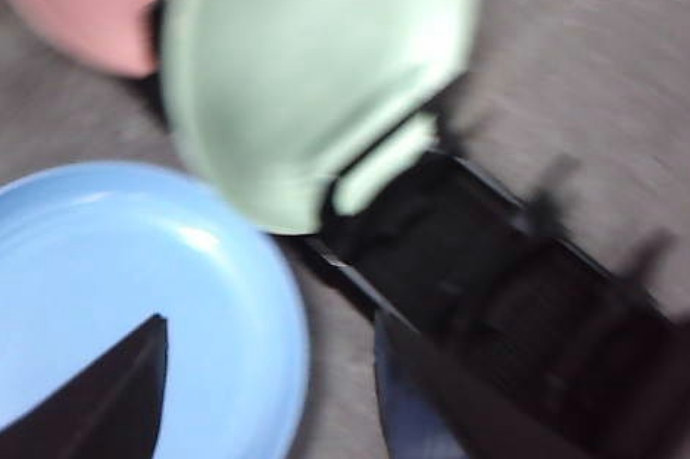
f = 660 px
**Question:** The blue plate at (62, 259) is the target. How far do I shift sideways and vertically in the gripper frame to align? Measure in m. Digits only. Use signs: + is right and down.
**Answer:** (-0.107, 0.092)

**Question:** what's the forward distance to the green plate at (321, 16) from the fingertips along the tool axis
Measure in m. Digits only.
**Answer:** 0.244

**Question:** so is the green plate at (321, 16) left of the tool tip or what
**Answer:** no

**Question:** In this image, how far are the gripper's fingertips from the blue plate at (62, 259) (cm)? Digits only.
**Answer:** 24.5

